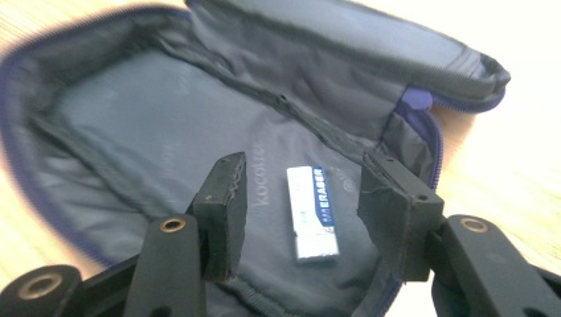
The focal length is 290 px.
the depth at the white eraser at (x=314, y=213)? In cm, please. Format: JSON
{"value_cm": 12.8}
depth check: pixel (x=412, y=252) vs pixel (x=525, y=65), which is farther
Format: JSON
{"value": "pixel (x=525, y=65)"}
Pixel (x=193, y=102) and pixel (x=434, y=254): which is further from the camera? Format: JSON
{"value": "pixel (x=193, y=102)"}
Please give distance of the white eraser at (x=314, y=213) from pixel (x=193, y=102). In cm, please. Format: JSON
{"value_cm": 10.3}
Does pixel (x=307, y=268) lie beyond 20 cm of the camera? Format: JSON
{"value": false}
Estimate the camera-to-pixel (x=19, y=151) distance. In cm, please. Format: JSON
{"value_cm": 12.4}
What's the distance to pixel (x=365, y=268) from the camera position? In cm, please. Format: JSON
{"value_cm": 12.3}
